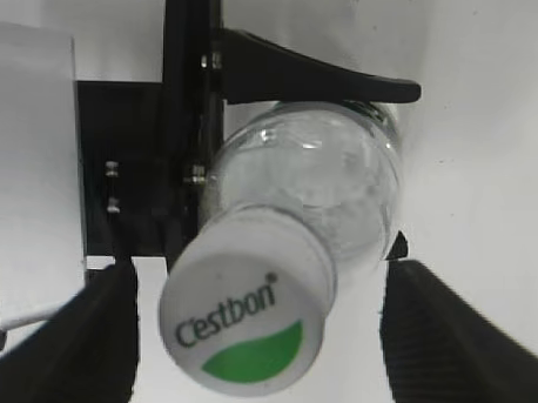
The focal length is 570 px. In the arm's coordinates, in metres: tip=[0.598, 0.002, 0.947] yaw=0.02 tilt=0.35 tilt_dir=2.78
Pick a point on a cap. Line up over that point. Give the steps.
Cap: pixel (248, 308)
Where the gripper would land: (263, 305)
Gap right in the picture: about 0.004 m
Gap up in the picture: about 0.012 m
Picture right, in the arm's axes = (cos(yaw), sin(yaw)) = (cos(0.02), sin(0.02)) = (1.000, 0.020)
Picture up, in the arm's axes = (-sin(yaw), cos(yaw)) = (-0.020, 1.000)
Move = gap right * picture right + gap up * picture up = 0.004 * (1.000, 0.020) + 0.012 * (-0.020, 1.000) = (0.004, 0.012) m
Goal = tip + move = (0.598, 0.002) + (0.004, 0.012) = (0.602, 0.014) m
Distance to move = sqrt(0.004^2 + 0.012^2) = 0.013 m
Lined up before moving (within 0.02 m)? 0.013 < 0.02, so yes
